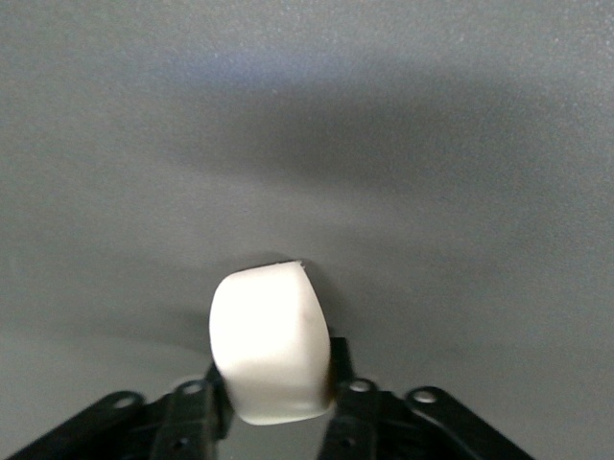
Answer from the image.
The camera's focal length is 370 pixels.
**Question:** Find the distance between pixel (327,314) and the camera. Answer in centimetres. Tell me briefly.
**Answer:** About 15 cm.

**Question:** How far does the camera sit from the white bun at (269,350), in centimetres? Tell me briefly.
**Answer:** Somewhere near 13 cm.

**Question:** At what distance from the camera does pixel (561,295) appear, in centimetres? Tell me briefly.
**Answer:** Looks like 14 cm.

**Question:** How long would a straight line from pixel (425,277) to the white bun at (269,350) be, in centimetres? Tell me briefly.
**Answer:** Straight line: 6 cm.

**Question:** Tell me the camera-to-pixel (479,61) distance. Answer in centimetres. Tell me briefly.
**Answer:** It's about 11 cm away.

